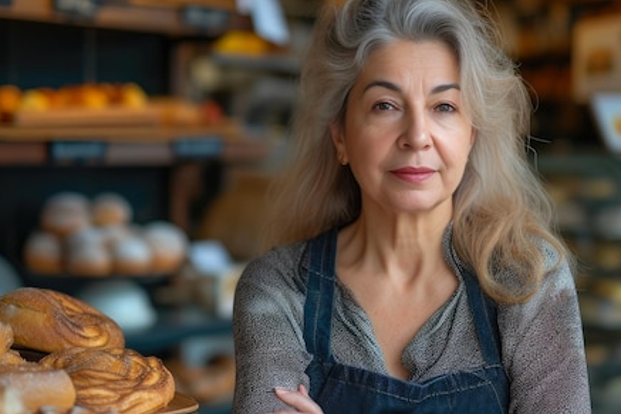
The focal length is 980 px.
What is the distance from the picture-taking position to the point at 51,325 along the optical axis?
120 cm

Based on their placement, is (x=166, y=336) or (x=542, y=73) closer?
(x=166, y=336)

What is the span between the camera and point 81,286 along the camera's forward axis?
11.0ft

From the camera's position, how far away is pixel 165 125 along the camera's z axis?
3.32 m

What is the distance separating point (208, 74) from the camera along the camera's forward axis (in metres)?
6.36

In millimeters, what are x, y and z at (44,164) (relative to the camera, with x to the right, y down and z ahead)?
(-857, -138, 3154)

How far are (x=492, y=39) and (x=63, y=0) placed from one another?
5.30 feet

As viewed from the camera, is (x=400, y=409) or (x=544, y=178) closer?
(x=400, y=409)

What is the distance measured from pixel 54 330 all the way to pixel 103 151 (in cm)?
196

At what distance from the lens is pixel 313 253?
6.11 feet

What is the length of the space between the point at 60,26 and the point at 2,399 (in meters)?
2.82

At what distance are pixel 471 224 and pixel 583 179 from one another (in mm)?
1844

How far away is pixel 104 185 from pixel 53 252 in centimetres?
55

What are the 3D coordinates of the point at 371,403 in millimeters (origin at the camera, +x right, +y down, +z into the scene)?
(104, 333, 1660)

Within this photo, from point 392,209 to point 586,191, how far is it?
1969 mm

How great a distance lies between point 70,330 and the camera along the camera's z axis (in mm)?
1206

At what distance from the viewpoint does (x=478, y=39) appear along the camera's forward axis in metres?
1.76

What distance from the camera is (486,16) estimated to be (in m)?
1.88

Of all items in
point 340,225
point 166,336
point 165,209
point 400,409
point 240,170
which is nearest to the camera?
point 400,409

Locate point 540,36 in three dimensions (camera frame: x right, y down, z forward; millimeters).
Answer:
(1590, -1178, 6705)

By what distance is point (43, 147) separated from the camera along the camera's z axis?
299cm

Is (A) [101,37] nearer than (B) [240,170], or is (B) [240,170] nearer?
(A) [101,37]

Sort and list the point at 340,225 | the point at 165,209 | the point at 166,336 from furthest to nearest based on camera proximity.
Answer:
1. the point at 165,209
2. the point at 166,336
3. the point at 340,225
